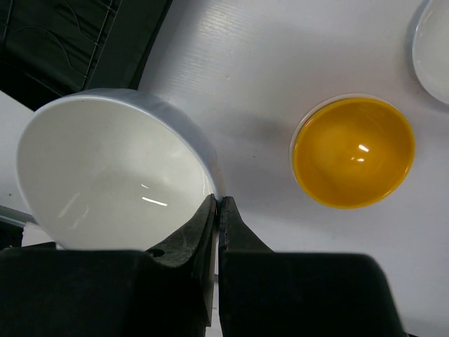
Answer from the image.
To grasp the smooth yellow bowl located at x=354, y=147, the gripper must open about 11.2 cm.
Looking through the camera, the top white bowl located at x=117, y=168 is about 18.9 cm away.
